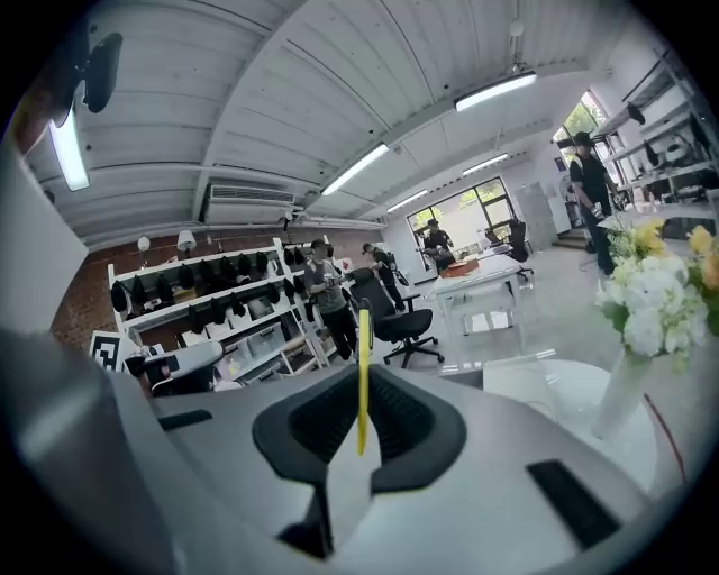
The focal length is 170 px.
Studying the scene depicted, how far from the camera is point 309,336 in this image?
2213 millimetres

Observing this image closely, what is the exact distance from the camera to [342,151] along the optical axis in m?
2.141

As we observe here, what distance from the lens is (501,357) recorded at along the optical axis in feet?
3.759

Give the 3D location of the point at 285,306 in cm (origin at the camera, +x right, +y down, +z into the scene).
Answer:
(-103.6, 32.2, 209.1)

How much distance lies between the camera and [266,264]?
1966 millimetres

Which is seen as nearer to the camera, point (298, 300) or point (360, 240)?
point (298, 300)

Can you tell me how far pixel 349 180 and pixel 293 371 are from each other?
330.1 centimetres

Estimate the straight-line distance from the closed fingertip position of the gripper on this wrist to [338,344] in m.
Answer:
2.146

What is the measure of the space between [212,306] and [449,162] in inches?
191.35

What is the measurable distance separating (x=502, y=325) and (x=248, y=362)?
2.845 m

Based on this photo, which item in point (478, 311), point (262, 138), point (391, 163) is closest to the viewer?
point (478, 311)

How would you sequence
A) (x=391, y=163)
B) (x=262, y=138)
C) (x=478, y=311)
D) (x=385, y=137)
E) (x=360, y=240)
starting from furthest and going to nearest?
(x=360, y=240), (x=391, y=163), (x=385, y=137), (x=262, y=138), (x=478, y=311)

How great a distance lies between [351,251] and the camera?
451.7 centimetres

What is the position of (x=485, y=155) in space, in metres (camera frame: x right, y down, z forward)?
(2.842, -2.961, 2.890)

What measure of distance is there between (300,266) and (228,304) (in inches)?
48.39

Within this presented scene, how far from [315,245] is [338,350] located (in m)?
1.415

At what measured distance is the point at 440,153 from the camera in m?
2.856

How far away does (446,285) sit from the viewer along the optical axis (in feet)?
3.727

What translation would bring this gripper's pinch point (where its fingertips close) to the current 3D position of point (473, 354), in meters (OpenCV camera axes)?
(1.049, 0.644, 1.274)

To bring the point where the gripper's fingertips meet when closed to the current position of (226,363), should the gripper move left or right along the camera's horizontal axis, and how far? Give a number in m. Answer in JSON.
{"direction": "left", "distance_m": 1.379}

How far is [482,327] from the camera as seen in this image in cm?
173.9

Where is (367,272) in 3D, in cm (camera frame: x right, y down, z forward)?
(3.7, -10.4, 187.9)

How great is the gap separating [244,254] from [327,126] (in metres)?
1.854

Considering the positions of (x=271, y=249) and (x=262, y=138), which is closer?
(x=262, y=138)

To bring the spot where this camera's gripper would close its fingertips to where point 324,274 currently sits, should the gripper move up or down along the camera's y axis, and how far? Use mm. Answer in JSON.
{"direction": "up", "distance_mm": 143}

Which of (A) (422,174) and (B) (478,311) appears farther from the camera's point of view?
(A) (422,174)

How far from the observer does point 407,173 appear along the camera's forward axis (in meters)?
3.421
